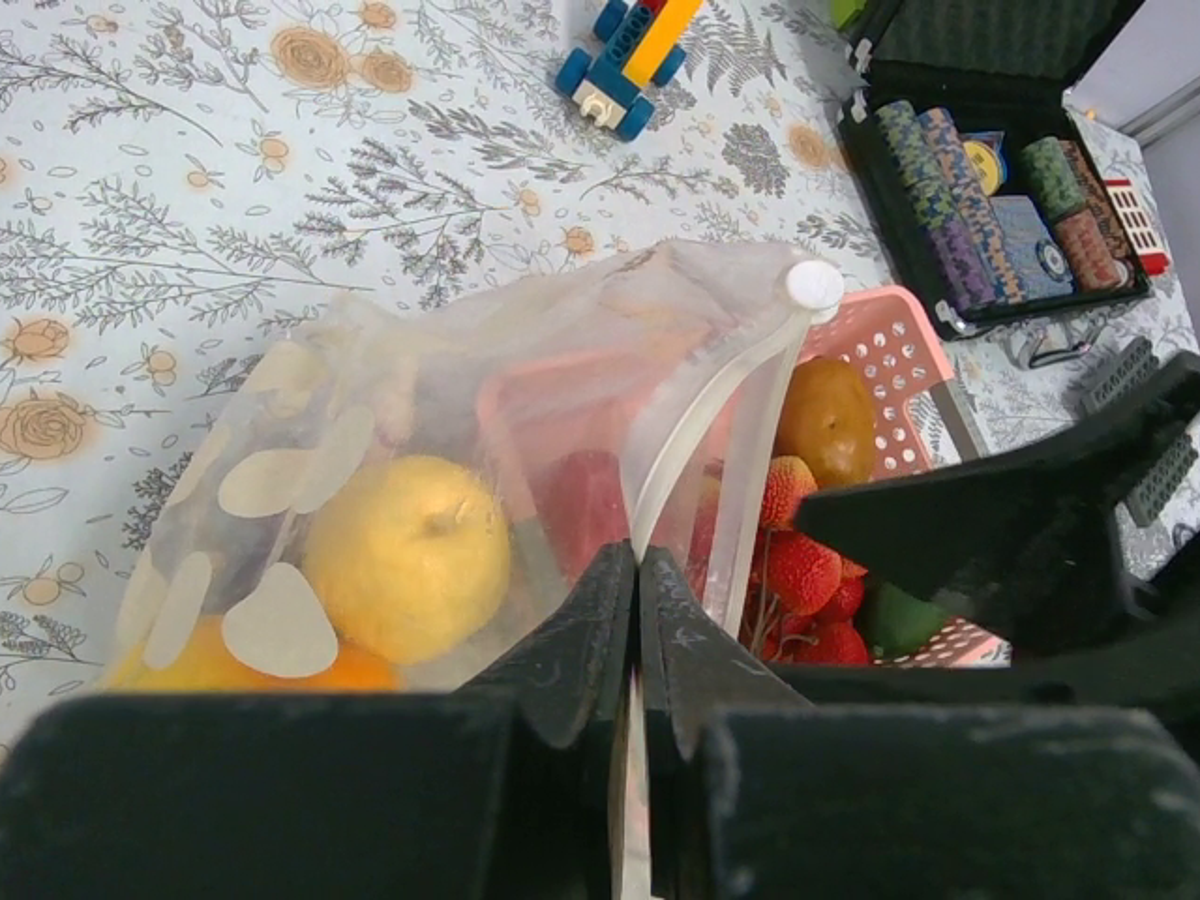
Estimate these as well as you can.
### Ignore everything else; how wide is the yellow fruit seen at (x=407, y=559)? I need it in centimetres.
6.7

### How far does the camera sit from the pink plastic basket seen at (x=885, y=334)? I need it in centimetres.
50.2

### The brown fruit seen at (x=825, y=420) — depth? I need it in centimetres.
46.9

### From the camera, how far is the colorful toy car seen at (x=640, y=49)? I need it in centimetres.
46.7

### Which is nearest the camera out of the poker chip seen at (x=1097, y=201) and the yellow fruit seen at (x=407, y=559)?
yellow fruit

